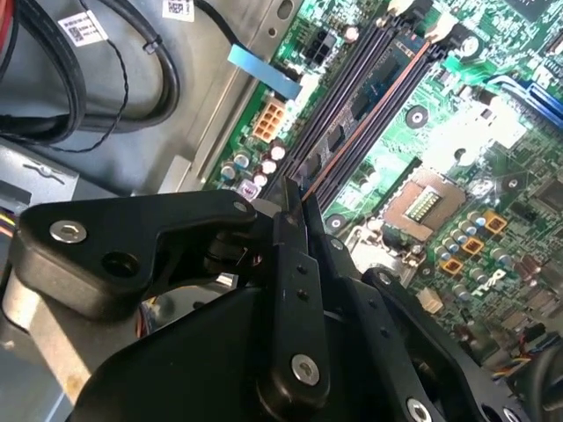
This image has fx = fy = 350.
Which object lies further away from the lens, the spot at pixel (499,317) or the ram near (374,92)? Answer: The spot at pixel (499,317).
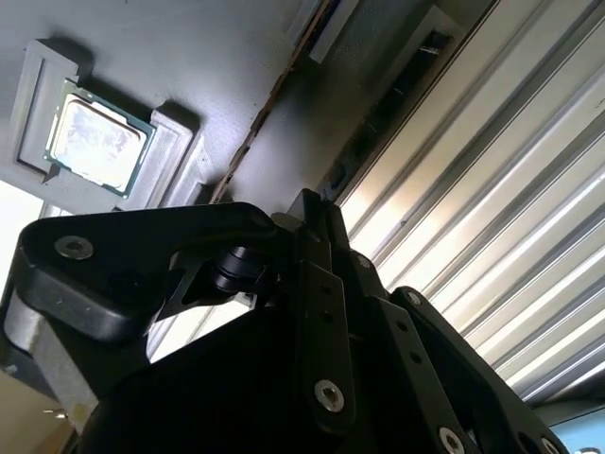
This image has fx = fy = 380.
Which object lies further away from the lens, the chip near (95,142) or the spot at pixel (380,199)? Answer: The spot at pixel (380,199).
